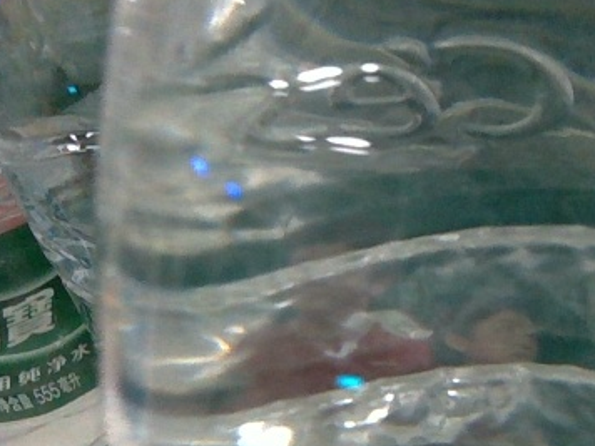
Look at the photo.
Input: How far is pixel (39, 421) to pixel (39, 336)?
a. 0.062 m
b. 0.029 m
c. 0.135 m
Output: b
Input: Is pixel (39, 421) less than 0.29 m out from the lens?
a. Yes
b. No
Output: a
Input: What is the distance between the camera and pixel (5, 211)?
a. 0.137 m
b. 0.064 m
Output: a
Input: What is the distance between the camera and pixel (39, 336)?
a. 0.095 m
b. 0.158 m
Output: b
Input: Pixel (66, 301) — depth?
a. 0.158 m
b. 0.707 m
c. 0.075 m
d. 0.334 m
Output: a
